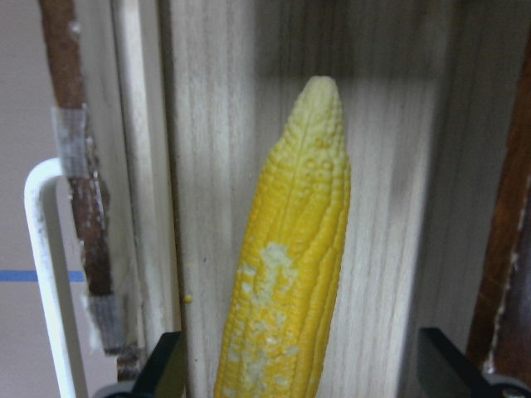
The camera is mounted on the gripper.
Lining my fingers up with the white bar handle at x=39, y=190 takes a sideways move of 105 millimeters left.
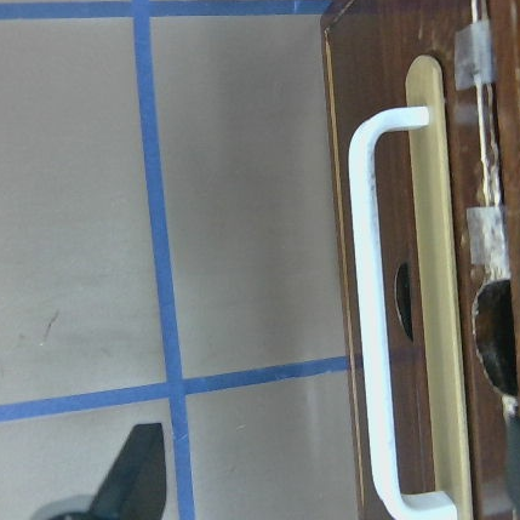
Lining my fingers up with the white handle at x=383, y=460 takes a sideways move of 25 millimeters right.
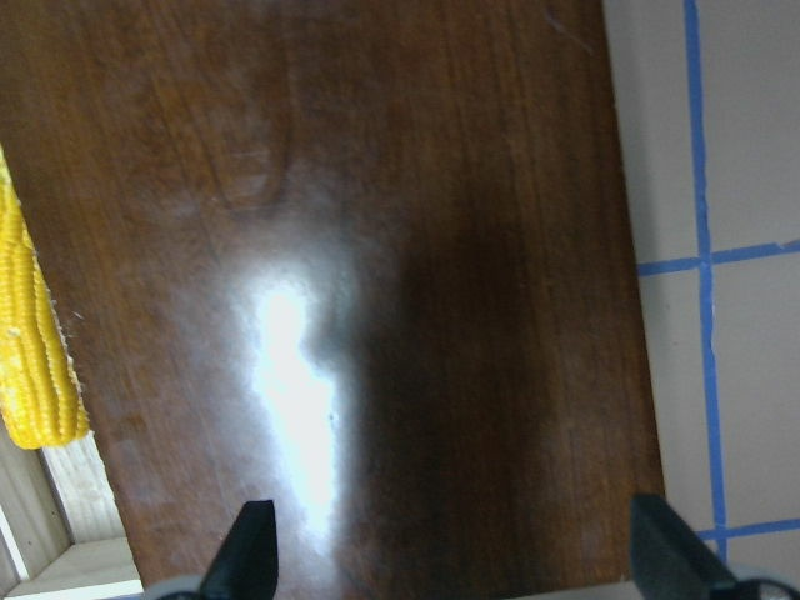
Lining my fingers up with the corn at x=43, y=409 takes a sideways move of 213 millimeters left.
